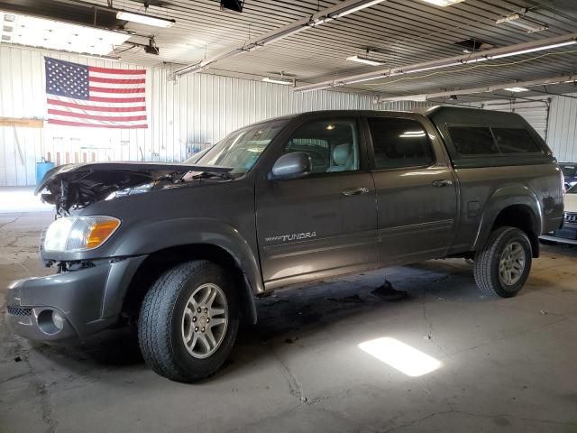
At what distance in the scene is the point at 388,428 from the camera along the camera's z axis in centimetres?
238

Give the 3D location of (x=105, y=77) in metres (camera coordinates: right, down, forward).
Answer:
(-6.05, -4.61, 14.45)

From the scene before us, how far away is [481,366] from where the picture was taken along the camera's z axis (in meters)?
3.13

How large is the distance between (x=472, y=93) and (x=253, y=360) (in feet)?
59.4

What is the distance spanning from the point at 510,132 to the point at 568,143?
1821 centimetres

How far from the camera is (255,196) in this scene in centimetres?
306

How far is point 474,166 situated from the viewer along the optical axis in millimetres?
4332

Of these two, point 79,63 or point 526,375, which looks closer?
point 526,375

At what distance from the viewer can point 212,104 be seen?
1730 centimetres

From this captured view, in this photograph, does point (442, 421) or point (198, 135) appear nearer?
point (442, 421)

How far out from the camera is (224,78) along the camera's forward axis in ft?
57.1

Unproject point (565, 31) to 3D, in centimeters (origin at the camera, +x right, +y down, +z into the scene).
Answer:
(673, -450, 1059)

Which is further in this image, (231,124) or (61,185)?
(231,124)

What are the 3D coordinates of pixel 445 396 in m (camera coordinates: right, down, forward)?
(0.98, 1.12, 2.73)

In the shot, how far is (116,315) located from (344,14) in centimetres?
808

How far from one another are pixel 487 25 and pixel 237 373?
1050cm

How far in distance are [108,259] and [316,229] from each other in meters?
1.48

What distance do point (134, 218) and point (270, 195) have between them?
94 centimetres

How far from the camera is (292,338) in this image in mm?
3643

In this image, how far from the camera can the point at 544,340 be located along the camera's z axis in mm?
3621

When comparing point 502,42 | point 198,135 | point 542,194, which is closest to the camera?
point 542,194

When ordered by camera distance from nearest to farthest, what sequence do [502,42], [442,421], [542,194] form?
[442,421] < [542,194] < [502,42]

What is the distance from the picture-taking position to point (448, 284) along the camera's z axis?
5328 millimetres
